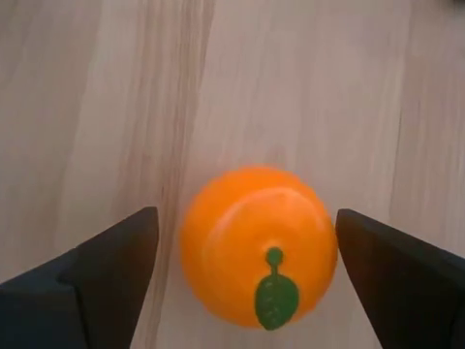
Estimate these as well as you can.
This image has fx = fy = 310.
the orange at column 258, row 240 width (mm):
46
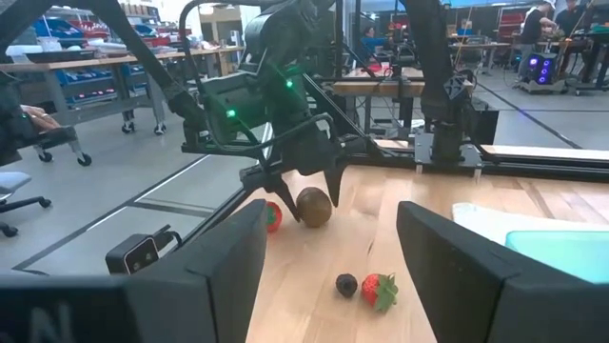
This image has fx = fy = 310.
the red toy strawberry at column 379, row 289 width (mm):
35
